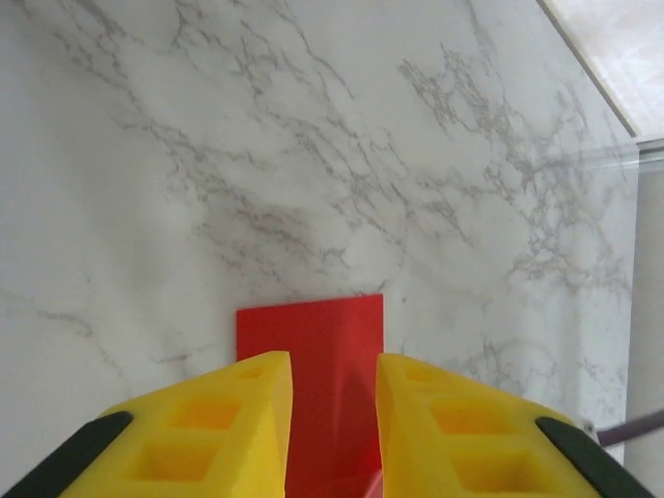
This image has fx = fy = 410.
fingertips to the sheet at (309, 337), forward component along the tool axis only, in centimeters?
9.1 centimetres

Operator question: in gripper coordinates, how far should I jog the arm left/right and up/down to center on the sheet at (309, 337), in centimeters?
Left by 1.3 centimetres, down by 7.1 centimetres

